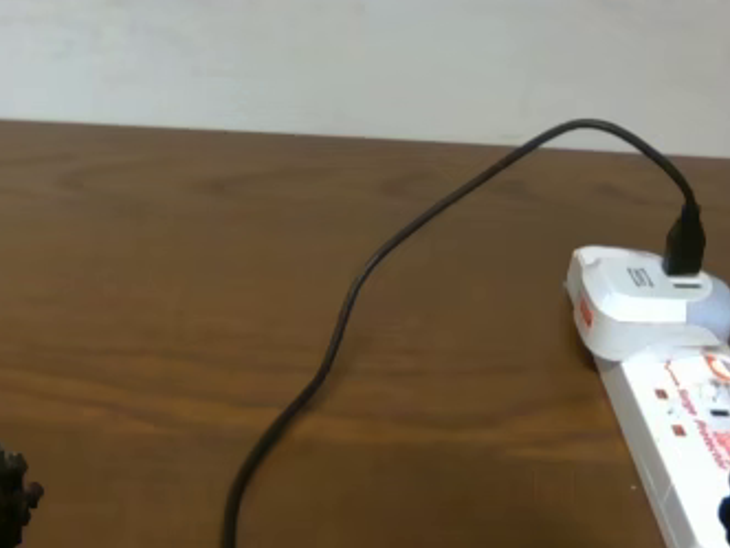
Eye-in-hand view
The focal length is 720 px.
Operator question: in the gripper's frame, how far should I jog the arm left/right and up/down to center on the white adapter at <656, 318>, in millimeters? right by 137 millimeters, then down by 98 millimeters
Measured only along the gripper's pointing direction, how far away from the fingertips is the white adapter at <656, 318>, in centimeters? 21.7 centimeters
